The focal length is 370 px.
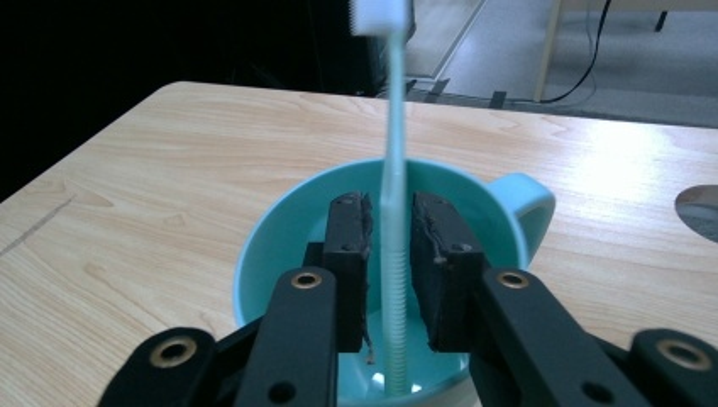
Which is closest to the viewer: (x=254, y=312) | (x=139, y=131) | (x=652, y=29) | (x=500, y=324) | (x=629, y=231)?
(x=500, y=324)

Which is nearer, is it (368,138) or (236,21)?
(368,138)

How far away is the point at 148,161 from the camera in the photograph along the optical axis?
13.91 inches

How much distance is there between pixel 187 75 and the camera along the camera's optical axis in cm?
125.2

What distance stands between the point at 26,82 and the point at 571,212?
3.622ft

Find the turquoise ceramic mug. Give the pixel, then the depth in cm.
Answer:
[280, 229], 13.6 cm

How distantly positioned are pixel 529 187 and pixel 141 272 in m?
0.253

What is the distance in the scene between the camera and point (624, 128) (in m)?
0.272

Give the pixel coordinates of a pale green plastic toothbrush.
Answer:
(393, 170)

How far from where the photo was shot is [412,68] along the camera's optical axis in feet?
5.783

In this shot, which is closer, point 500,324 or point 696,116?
point 500,324

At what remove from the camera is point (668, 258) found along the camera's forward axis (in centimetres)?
19.7

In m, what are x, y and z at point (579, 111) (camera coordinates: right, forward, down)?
(0.808, 1.335, -0.335)

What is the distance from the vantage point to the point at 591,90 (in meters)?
1.406

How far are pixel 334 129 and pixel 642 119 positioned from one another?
1372mm

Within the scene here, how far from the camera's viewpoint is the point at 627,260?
0.658 ft

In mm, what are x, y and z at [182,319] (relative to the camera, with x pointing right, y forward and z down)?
(-108, 224, 71)

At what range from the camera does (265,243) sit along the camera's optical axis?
0.130 m

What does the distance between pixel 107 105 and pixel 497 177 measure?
1.130 metres
